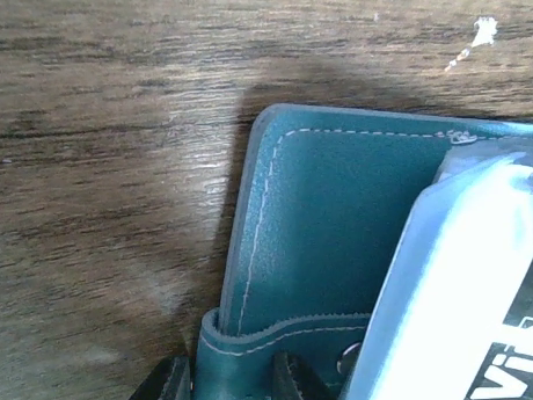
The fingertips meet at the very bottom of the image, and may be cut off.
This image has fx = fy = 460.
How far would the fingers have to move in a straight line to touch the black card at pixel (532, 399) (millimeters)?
77
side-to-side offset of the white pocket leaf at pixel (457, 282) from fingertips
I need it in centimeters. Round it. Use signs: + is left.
-4
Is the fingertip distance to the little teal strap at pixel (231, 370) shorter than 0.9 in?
Yes
